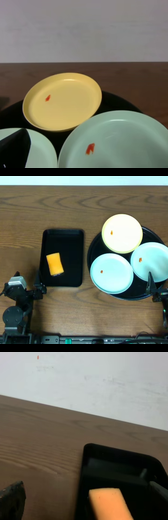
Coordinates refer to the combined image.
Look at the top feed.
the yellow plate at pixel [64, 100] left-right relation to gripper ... left
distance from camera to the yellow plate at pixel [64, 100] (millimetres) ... 374
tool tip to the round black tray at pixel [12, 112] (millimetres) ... 331
